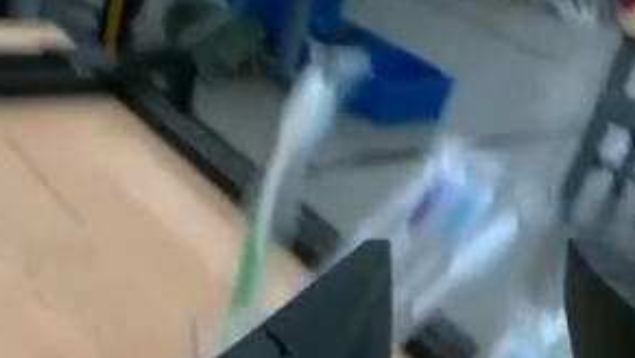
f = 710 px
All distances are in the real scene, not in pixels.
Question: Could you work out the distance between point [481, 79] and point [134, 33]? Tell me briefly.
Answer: Point [481, 79] and point [134, 33] sit about 2.072 metres from each other.

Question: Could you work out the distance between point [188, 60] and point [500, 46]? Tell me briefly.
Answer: Point [188, 60] and point [500, 46] sit about 4.449 metres from each other.

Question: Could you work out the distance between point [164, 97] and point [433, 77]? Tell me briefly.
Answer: Point [164, 97] and point [433, 77] sit about 2.646 metres from each other.

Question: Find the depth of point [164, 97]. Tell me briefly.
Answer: The camera is separated from point [164, 97] by 0.725 metres.

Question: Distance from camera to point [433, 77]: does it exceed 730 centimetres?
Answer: no

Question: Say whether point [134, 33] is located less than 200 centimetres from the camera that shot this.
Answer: no

